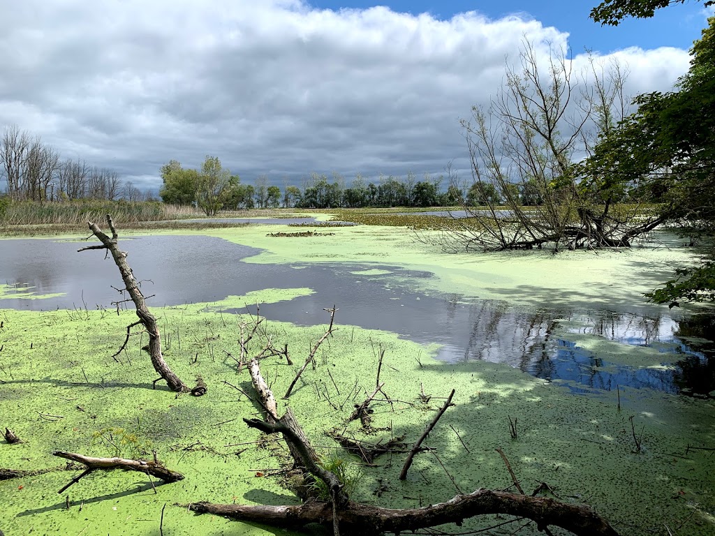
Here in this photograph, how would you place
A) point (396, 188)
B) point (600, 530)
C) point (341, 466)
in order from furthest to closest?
point (396, 188) → point (341, 466) → point (600, 530)

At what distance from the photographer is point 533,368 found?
3787 millimetres

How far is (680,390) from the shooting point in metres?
3.23

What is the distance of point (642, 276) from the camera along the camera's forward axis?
25.9ft

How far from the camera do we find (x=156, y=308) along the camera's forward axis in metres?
6.24

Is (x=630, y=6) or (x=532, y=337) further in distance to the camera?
(x=532, y=337)

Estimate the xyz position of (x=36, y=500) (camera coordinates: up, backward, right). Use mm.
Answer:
(-1082, -2041, -1495)

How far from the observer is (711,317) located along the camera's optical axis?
17.4ft

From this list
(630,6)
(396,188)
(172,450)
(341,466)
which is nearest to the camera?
(341,466)

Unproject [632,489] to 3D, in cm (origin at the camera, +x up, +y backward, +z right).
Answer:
(-104, -205, 129)

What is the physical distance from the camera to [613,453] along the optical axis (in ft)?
7.77

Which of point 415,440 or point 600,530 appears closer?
point 600,530

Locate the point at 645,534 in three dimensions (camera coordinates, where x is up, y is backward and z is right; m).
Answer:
(-1.08, -1.77, 1.16)

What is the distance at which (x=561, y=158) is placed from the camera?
1113cm

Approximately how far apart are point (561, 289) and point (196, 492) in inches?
255

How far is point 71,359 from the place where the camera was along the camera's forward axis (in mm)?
4047

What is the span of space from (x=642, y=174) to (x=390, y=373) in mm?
2635

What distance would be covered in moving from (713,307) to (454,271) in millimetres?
4393

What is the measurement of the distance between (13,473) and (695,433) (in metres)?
3.74

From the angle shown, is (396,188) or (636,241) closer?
(636,241)

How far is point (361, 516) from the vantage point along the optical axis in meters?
1.72

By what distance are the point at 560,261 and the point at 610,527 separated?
30.4 feet

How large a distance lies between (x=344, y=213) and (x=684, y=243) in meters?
37.3
